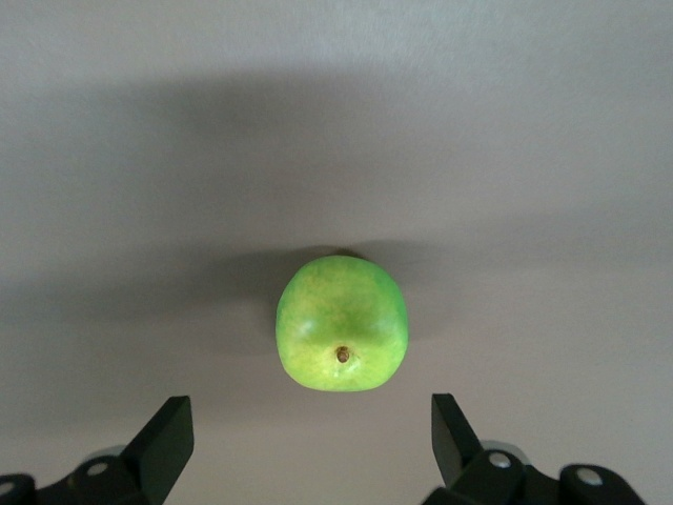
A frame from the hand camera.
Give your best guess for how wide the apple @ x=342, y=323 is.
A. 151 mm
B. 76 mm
B. 76 mm
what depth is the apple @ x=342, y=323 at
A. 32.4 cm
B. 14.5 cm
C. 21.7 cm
C. 21.7 cm
